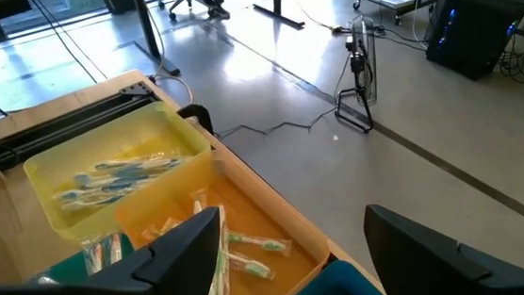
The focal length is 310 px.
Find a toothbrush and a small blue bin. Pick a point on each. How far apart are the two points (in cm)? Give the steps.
Toothbrush: pixel (253, 267), depth ≈ 41.5 cm
Small blue bin: pixel (341, 285), depth ≈ 37.5 cm
Difference across the image ≈ 11.1 cm
Depth difference = 41.5 - 37.5 = 4.0 cm
Total distance = √(difference across the image² + depth difference²) = √(11.1² + 4.0²) = 11.8 cm
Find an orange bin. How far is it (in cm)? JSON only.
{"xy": [261, 215], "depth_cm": 47.7}
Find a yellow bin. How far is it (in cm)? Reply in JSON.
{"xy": [151, 131], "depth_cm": 62.1}
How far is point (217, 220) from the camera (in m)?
0.10
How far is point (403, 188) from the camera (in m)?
1.61
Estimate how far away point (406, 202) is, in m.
1.55
